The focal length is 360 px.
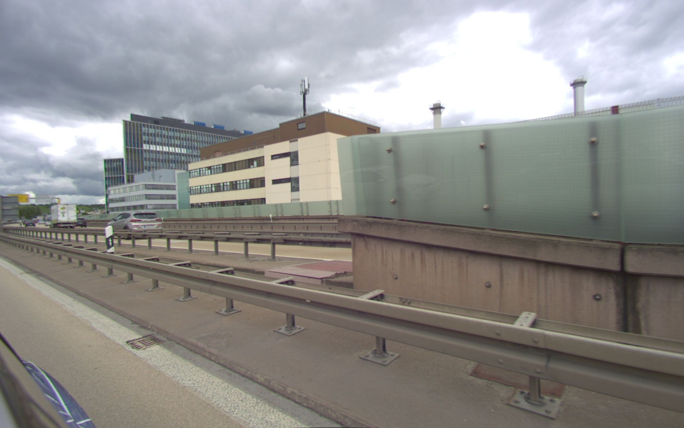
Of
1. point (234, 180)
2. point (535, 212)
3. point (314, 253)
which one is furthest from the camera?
point (234, 180)

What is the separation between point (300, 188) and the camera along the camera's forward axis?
56.0 m

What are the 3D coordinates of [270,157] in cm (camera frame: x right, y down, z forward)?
(-1116, -908, 6024)

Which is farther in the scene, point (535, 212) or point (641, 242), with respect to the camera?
point (535, 212)

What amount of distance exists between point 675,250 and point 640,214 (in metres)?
0.39

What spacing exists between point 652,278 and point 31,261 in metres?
14.8

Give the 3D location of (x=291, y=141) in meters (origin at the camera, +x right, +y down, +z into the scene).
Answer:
(-7.26, -11.10, 57.12)

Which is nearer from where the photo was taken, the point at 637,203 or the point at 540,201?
the point at 637,203

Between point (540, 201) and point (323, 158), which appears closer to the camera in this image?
point (540, 201)

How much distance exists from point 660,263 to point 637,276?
203 millimetres

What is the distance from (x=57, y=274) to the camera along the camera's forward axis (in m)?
8.64

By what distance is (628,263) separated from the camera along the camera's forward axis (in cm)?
283

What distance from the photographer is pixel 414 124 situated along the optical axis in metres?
4.05

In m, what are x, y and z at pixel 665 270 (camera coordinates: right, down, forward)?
(2.49, 0.42, 2.69)

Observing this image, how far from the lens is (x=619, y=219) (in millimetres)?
2975

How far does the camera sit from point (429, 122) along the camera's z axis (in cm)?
390

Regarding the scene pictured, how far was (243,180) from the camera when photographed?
256 feet

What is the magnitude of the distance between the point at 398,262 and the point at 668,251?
5224 millimetres

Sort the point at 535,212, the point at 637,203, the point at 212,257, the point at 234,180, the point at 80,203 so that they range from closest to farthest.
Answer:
the point at 637,203 → the point at 535,212 → the point at 212,257 → the point at 80,203 → the point at 234,180

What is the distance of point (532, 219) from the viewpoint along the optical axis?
3396 millimetres

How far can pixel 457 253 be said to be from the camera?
372 cm

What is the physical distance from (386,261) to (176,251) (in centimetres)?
612

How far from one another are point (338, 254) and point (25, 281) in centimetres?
735
